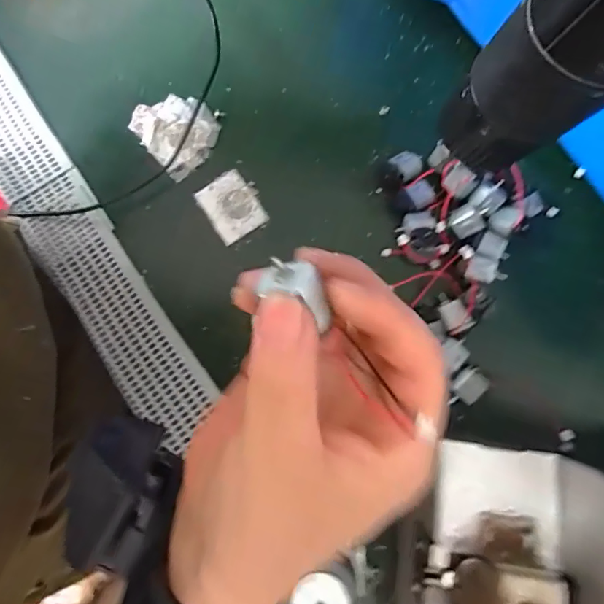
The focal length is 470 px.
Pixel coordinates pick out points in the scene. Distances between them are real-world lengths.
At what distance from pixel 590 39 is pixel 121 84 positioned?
0.528 m

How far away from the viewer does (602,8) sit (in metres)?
0.090

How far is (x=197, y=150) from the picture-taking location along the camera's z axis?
1.092 ft

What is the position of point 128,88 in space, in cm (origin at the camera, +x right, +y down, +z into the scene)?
(-20.4, -25.0, 50.7)

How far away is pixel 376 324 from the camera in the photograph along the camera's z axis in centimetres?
14.4

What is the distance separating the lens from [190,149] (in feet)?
1.092

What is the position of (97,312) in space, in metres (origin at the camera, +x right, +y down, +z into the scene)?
(-0.143, 0.007, 0.320)

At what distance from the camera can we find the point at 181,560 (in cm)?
17.6

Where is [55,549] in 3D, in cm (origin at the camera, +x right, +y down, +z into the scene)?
(-19.7, 19.3, 39.2)

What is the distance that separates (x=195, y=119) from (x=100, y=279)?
0.137m

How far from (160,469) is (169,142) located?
225 mm

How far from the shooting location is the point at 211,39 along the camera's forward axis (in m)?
0.467

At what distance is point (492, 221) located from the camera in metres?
0.327

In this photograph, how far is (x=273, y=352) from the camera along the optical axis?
0.132 m

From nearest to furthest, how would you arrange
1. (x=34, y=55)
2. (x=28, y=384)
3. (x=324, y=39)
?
(x=28, y=384) < (x=324, y=39) < (x=34, y=55)

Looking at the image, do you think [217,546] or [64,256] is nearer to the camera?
[217,546]

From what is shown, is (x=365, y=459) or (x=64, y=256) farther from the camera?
(x=64, y=256)

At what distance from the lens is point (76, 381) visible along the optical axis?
35.6cm

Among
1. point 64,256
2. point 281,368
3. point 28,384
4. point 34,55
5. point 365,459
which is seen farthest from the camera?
point 34,55

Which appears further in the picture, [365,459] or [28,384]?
[28,384]

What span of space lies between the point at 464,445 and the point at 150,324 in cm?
20.3

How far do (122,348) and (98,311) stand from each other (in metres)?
0.031

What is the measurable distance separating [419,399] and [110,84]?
0.520 m
